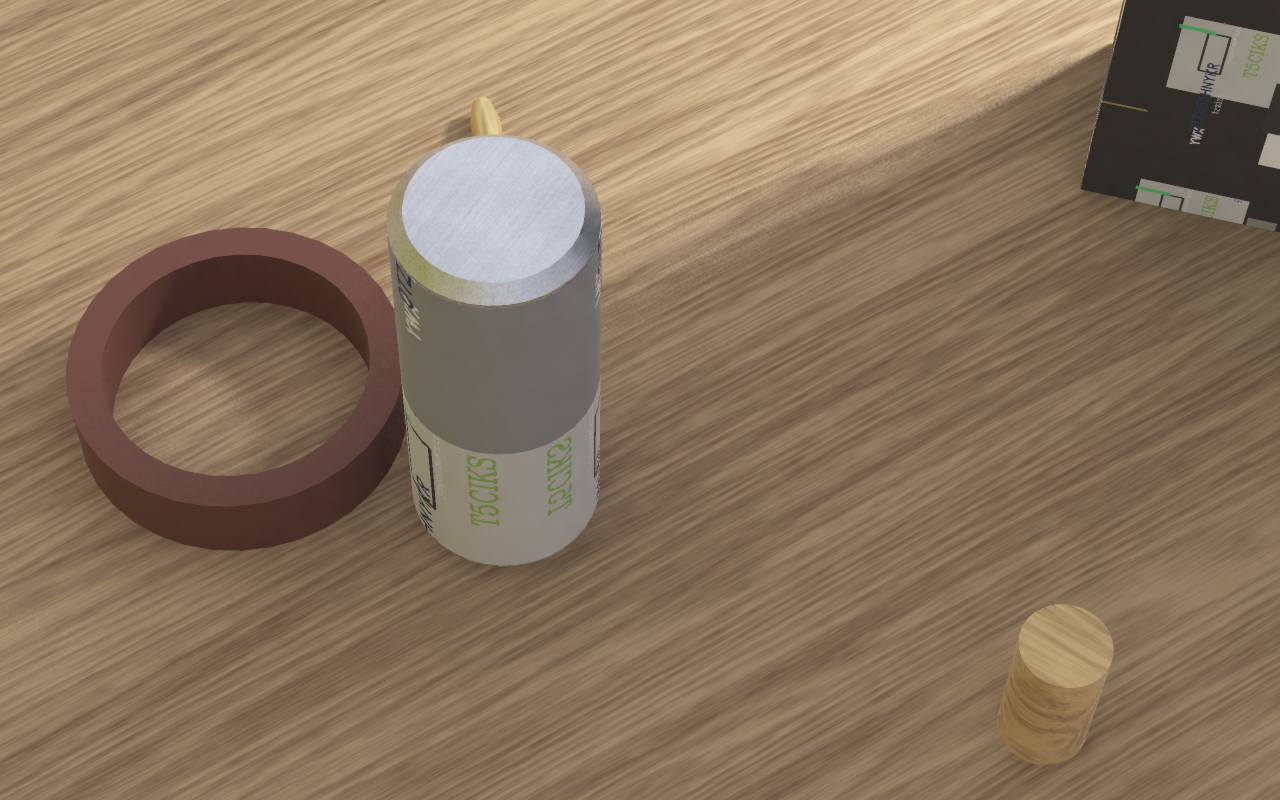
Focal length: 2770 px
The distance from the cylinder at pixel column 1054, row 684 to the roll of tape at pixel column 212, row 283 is 27.7cm.
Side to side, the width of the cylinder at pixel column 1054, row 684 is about 2.4cm.
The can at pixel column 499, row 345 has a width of 5.2cm.
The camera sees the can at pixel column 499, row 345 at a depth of 68.4cm.
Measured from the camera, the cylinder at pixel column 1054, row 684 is 71.2cm away.
